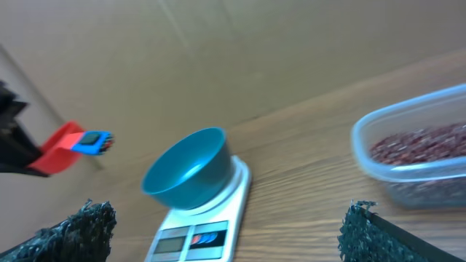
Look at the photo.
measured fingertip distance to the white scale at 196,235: 29 cm.
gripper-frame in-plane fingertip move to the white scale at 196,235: Left: 5 cm / down: 22 cm.
